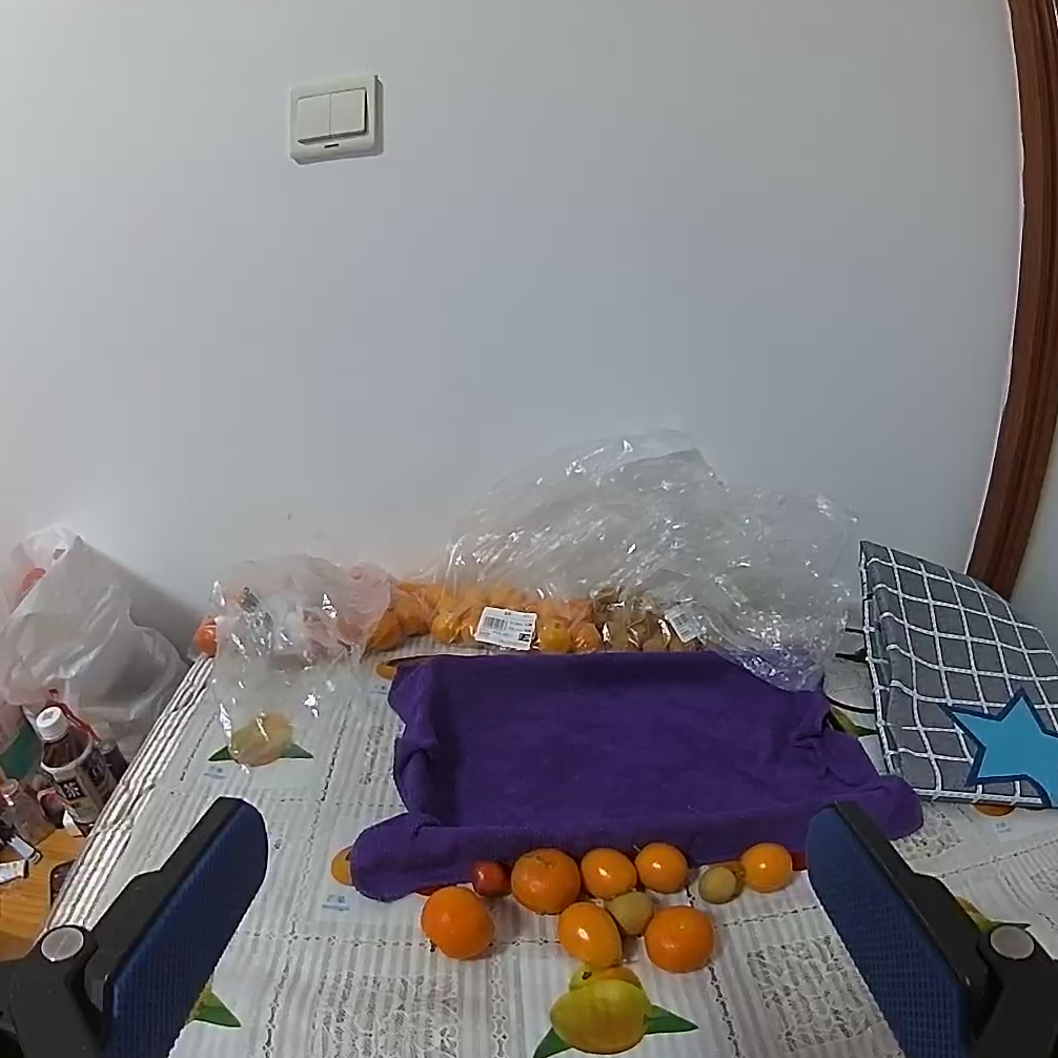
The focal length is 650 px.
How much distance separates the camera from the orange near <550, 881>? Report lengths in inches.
14.1 in
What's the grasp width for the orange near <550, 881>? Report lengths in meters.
0.042 m
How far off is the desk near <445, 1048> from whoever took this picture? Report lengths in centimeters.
27.7 cm
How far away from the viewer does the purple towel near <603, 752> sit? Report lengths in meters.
0.498 m
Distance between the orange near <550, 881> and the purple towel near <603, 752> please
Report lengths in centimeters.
15.5 cm
